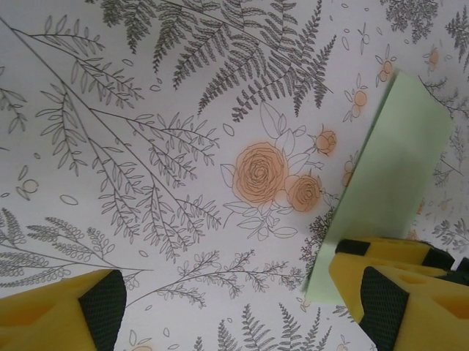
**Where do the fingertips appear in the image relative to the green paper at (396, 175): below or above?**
below

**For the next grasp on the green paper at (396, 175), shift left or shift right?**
right

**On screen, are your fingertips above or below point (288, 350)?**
above

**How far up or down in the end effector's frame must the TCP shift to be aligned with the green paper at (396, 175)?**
down 36 mm

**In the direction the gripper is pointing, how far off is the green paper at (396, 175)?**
154 mm

